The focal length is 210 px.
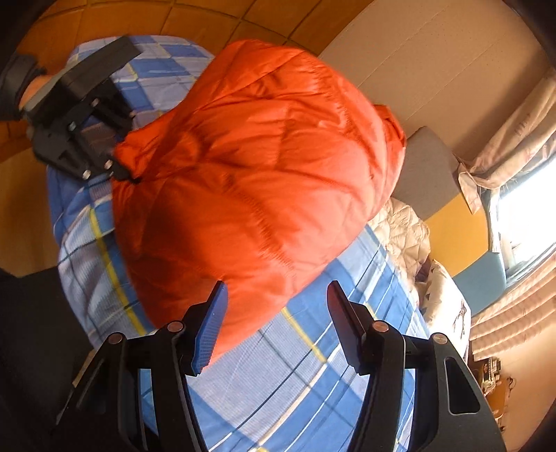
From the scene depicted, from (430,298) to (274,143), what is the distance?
0.93m

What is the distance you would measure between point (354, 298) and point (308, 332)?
13.7cm

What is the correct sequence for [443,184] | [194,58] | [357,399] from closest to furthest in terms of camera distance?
[357,399]
[194,58]
[443,184]

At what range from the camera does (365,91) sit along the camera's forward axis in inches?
44.22

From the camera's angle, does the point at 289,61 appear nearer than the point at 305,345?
Yes

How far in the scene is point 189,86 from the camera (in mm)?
440

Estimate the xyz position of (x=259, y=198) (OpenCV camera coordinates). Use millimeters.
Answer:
(-14, -23, 148)

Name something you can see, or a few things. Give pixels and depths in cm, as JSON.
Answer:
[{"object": "pillow", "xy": [445, 299], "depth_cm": 68.3}, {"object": "jacket", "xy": [264, 167], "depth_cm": 15.4}, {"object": "plaid bedsheet", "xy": [313, 365], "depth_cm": 26.0}]

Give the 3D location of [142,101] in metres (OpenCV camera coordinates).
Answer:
(-0.299, -0.286, 0.329)

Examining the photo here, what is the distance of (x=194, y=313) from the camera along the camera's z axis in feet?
0.27

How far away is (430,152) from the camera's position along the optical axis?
0.84 meters

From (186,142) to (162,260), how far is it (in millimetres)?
100

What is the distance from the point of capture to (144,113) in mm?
320

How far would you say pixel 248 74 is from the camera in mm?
151

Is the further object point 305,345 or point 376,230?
point 376,230

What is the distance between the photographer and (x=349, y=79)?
1.14 metres

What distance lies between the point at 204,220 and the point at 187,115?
0.10 metres

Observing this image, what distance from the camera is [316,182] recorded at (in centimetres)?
16.1
